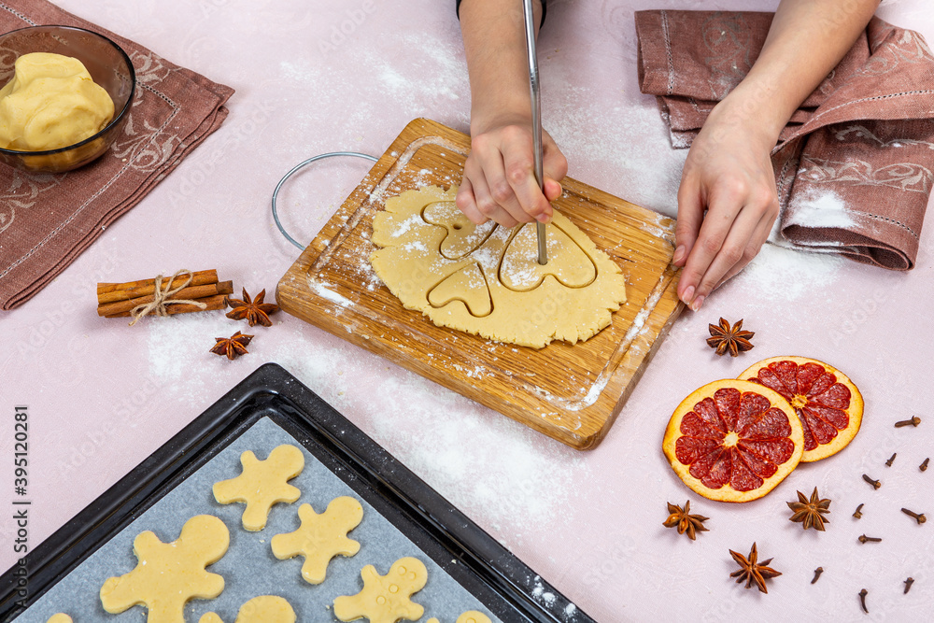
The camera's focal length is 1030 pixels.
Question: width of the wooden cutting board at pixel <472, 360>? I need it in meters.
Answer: ~0.173 m

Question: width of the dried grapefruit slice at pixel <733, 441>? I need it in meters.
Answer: ~0.094 m

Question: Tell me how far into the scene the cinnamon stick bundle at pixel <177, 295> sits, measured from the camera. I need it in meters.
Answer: ~0.766 m

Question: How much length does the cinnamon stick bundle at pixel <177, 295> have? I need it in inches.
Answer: ~4.0 in

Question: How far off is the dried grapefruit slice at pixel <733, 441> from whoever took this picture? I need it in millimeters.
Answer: ~689 mm

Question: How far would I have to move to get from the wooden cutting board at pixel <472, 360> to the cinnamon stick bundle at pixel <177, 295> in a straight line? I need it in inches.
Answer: ~8.9 in

